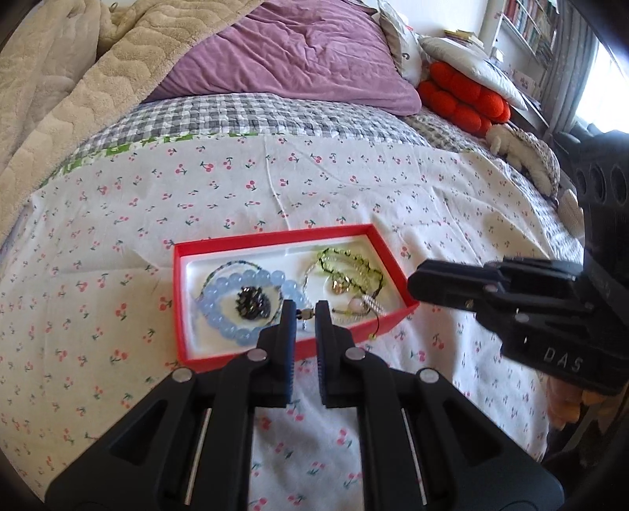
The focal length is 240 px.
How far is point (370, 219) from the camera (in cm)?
29.8
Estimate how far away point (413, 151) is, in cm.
40.4
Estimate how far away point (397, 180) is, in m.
0.385
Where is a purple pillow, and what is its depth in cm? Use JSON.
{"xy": [294, 59], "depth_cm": 45.8}
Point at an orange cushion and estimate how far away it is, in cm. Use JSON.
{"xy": [464, 98], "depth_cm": 61.0}
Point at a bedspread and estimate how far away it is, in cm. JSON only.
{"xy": [117, 315], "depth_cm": 16.0}
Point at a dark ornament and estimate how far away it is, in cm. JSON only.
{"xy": [251, 303], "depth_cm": 16.0}
